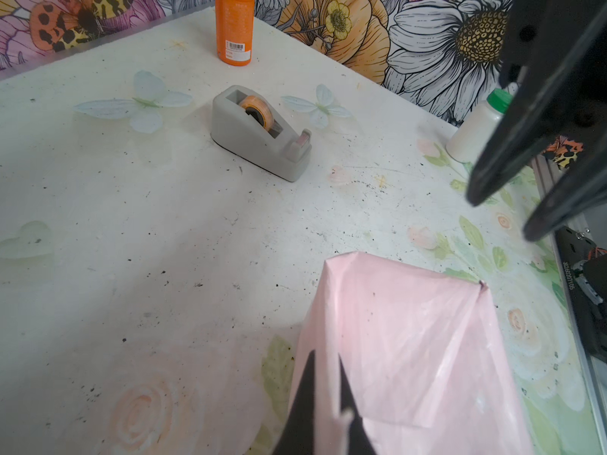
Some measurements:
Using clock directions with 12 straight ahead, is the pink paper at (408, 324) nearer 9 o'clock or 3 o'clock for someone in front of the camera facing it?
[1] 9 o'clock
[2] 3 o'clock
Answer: 1
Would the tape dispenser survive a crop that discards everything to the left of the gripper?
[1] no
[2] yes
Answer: 1
